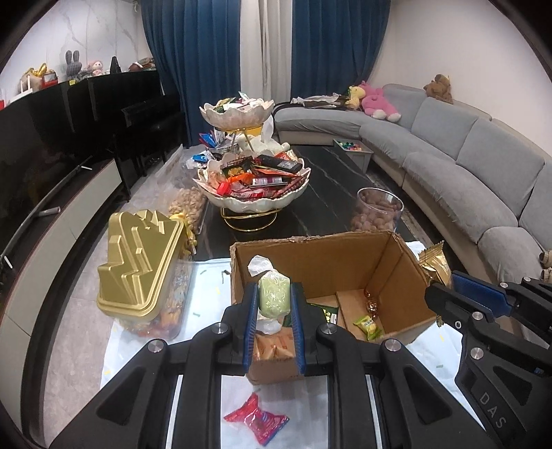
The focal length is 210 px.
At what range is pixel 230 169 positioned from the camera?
547 mm

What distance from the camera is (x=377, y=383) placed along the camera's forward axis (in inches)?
2.26

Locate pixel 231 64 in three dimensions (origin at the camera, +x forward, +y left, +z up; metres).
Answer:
(1.743, 0.462, 1.863)

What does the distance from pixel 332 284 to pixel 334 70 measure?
8.726ft

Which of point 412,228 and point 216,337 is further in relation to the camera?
point 412,228

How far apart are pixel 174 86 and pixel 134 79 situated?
1.972ft

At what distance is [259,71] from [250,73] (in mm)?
99

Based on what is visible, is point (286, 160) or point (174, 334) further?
point (286, 160)

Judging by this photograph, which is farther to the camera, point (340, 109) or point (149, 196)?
point (340, 109)

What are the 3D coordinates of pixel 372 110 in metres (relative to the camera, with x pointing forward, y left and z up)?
(1.779, -1.036, 1.304)

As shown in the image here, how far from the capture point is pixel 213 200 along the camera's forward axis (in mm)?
446

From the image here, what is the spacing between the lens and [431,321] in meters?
0.170

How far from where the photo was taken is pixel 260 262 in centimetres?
13.2

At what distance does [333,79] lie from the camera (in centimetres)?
199.5

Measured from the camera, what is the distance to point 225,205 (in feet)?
1.424

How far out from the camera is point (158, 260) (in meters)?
0.291

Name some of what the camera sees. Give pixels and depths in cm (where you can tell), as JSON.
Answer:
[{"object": "grey sofa", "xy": [465, 165]}, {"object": "pale green wrapped snack", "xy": [274, 296], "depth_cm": 11.4}, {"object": "open cardboard box", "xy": [331, 255], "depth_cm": 28.9}, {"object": "two-tier snack bowl", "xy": [255, 186], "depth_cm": 45.0}, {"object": "gold-lidded candy container", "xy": [137, 262], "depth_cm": 25.9}, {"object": "green packet", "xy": [368, 325], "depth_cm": 29.6}]

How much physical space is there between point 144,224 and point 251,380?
27.3cm
